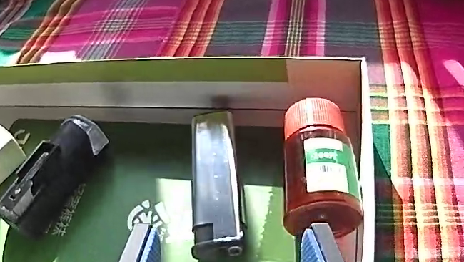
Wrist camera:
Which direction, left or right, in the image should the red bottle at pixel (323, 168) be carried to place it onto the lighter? left
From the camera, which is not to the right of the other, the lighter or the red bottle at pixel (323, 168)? the lighter
